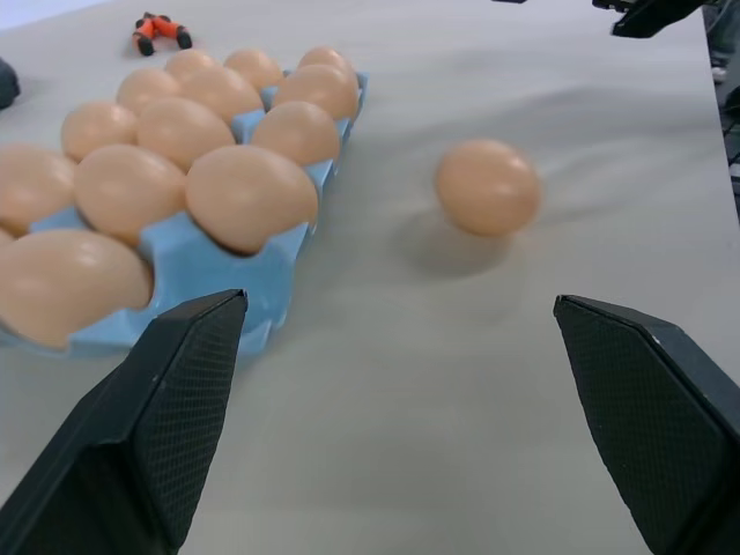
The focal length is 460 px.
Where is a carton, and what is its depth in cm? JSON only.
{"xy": [214, 271], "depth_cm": 14.7}
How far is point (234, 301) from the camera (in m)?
0.094
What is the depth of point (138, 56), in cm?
43.0
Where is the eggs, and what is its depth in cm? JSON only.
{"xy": [487, 187], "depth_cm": 16.7}
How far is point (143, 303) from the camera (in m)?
0.134
